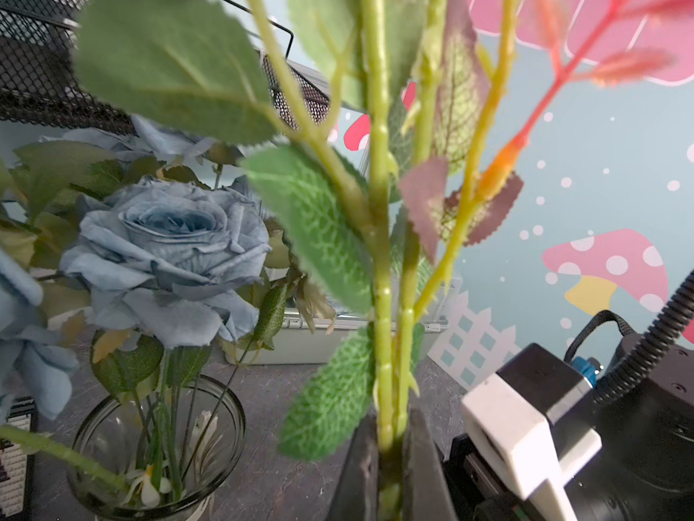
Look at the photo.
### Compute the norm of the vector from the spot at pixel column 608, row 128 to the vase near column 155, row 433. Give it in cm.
Looks like 70.0 centimeters.

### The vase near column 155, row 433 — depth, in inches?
Maybe 9.8 inches.

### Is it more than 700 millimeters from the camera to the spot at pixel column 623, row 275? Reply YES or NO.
NO.

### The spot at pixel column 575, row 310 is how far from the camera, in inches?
22.5 inches from the camera.

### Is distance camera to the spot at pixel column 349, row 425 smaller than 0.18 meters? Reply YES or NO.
YES.

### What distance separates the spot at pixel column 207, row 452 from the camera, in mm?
Looks like 265 millimeters.

